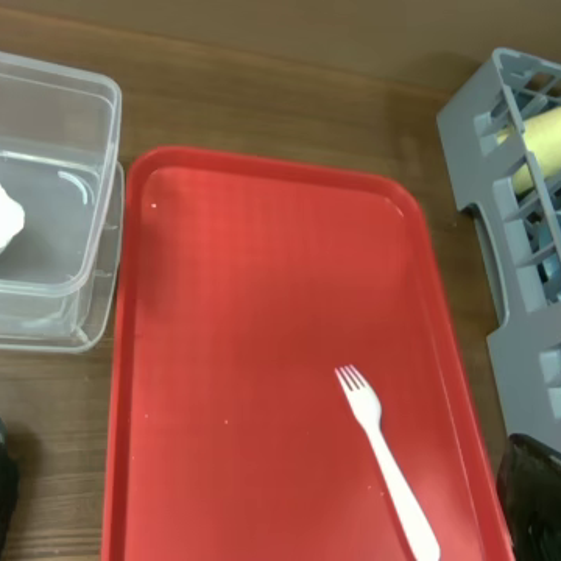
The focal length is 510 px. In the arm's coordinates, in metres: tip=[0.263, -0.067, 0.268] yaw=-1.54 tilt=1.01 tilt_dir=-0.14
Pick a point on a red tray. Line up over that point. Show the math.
Red tray: at (279, 285)
Where the gripper would land: (139, 538)
Gap right in the image ≈ 0.098 m
Gap up in the image ≈ 0.204 m
Image right, in the arm's axes = (cos(yaw), sin(yaw)) = (cos(-1.54), sin(-1.54)) = (0.031, -1.000)
Image up, in the arm's axes = (-sin(yaw), cos(yaw)) = (1.000, 0.031)
Move = gap right × image right + gap up × image up = 0.098 × (0.031, -1.000) + 0.204 × (1.000, 0.031) = (0.207, -0.092) m
Target = tip + move = (0.263, -0.067) + (0.207, -0.092) = (0.470, -0.159) m
Length of the move = √(0.207² + (-0.092)²) = 0.227 m
Lined up before moving (within 0.02 m)? 0.227 ≥ 0.02, so no
